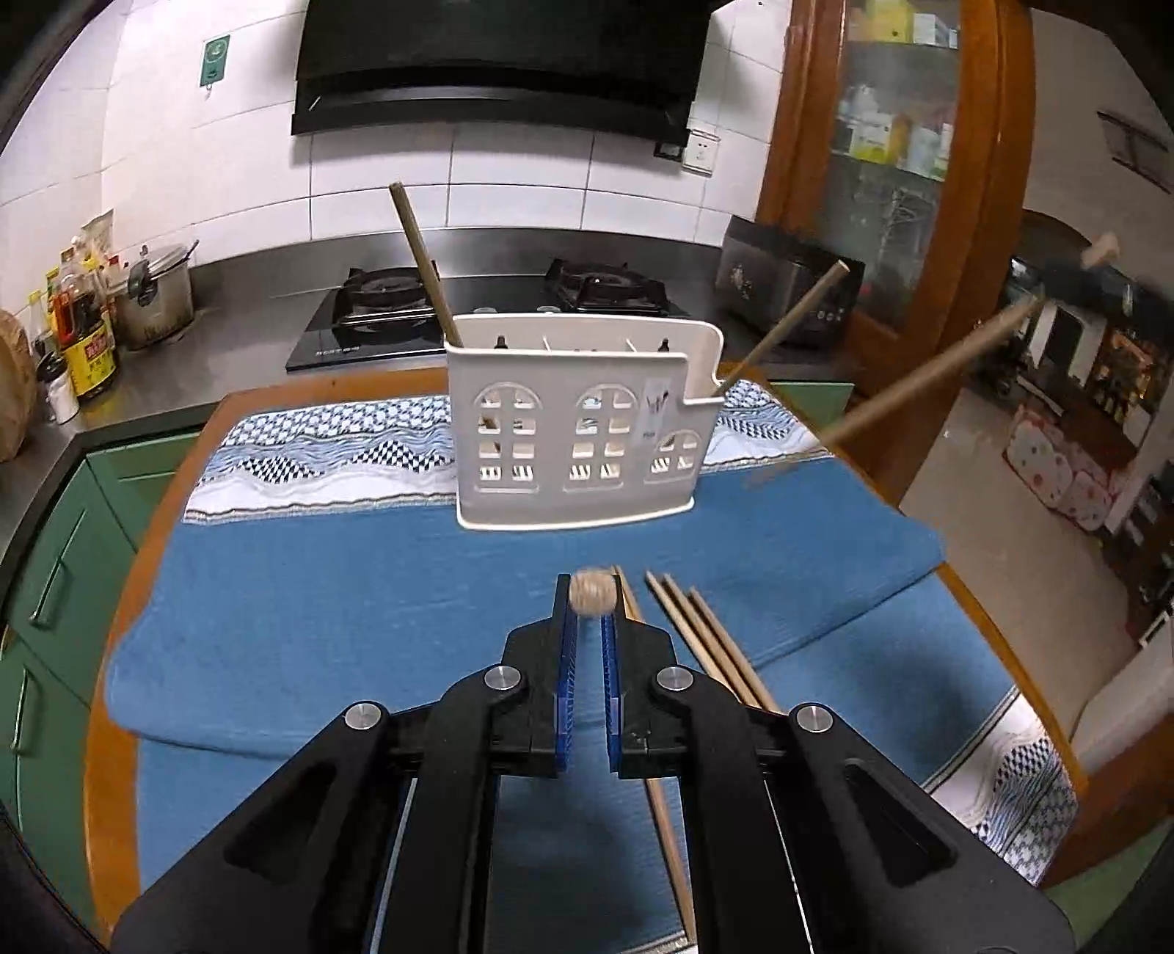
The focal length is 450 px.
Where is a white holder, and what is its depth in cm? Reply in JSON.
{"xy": [580, 433], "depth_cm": 28.9}
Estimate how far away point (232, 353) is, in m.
0.698
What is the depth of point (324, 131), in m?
0.629
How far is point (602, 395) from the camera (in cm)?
27.3
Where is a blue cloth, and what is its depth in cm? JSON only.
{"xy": [330, 587], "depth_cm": 26.2}
